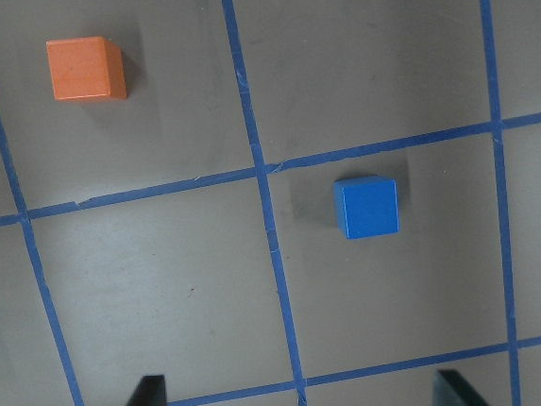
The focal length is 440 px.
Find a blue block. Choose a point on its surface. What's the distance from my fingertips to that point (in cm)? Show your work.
Where the fingertips would meet: at (296, 381), depth ≈ 16.0 cm
Blue block: at (366, 200), depth ≈ 38.9 cm
Forward = object depth − fingertip depth = 38.9 − 16.0 = 22.9 cm
Right of the fingertips ≈ 7.9 cm
Down from the fingertips ≈ -7.8 cm
Total distance = √(forward² + right² + down²) = √(22.9² + 7.9² + (-7.8)²) = 25.4 cm
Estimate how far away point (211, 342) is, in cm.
47.0
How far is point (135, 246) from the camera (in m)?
0.45
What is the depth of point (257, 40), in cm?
40.9
